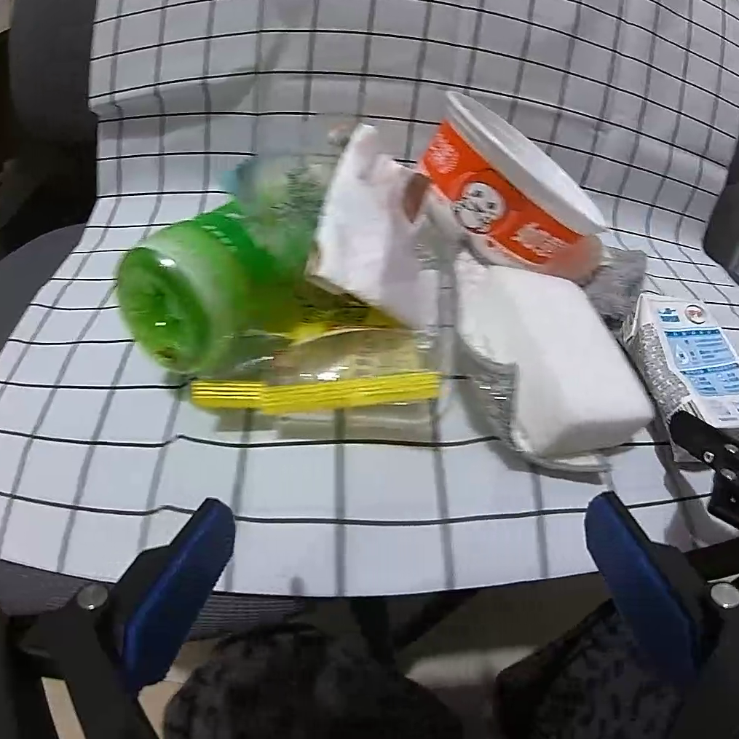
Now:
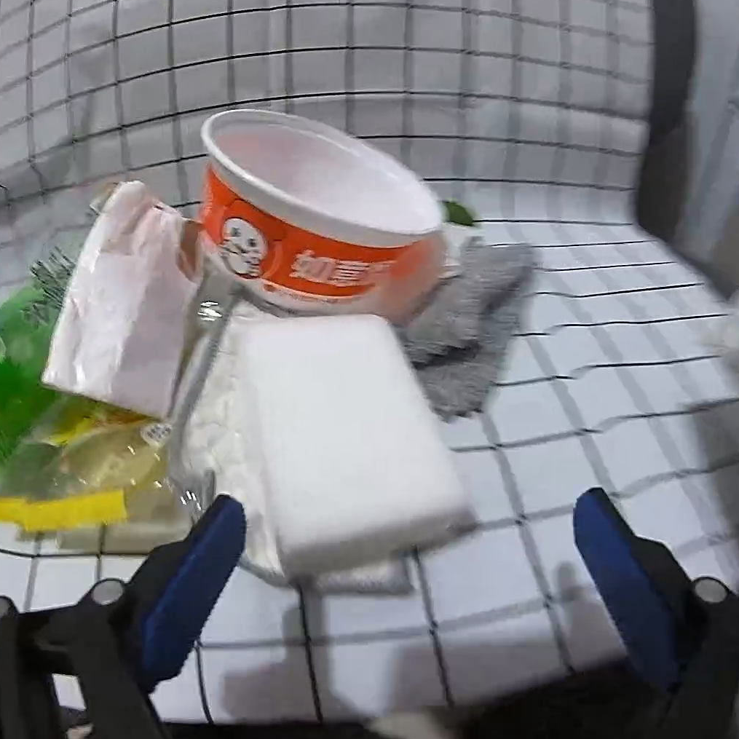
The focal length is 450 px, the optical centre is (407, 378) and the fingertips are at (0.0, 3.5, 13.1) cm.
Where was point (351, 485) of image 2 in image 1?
[599, 387]
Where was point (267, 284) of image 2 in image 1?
[489, 240]
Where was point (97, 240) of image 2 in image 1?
[352, 168]
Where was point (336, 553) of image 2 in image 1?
[586, 434]
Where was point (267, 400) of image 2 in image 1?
[531, 322]
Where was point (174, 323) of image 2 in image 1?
[409, 254]
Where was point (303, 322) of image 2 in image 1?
[528, 274]
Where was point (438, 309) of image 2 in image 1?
[598, 287]
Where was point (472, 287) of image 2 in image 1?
[619, 276]
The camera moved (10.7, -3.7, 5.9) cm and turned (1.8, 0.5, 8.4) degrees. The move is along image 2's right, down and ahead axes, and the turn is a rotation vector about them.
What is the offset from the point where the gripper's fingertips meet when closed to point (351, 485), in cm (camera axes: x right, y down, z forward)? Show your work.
In image 1: (599, 387)
Lens distortion: too large to triangulate
Depth by eye ≈ 14.1 cm
Right of the camera = (x - centre x) * depth / focal length = (351 - 407) * 14.1 / 450 = -1.8 cm
Down from the camera = (y - centre y) * depth / focal length = (485 - 378) * 14.1 / 450 = 3.4 cm
From the fingertips = (right, down, depth) - fingertips = (-1.8, 3.4, 14.1) - (0.0, 3.5, 13.1) = (-1.8, -0.1, 1.0) cm
Between the fingers? maybe
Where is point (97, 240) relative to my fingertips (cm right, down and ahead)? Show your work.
In image 1: (352, 168)
Lens distortion: too large to triangulate
Depth by eye ≈ 18.1 cm
Right of the camera ≈ -15.7 cm
Down from the camera ≈ -7.0 cm
From the fingertips = (right, down, depth) - fingertips = (-15.7, -7.0, 18.1) - (0.0, 3.5, 13.1) = (-15.7, -10.5, 5.0) cm
Between the fingers? no
